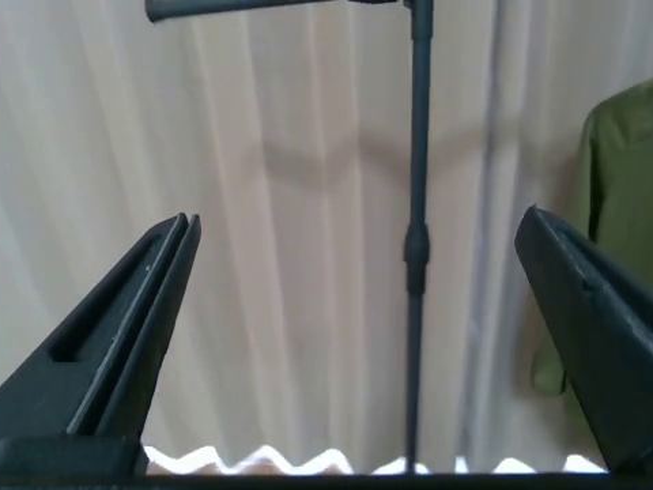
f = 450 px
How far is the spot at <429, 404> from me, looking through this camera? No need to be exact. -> 106cm or so.
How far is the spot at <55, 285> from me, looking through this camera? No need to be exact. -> 102cm or so.
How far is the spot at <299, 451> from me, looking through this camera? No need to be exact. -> 117cm or so.
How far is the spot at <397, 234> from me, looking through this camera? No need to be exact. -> 88cm or so.
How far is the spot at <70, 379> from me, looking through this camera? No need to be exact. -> 9cm or so.
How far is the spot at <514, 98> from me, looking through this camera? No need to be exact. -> 70cm or so.
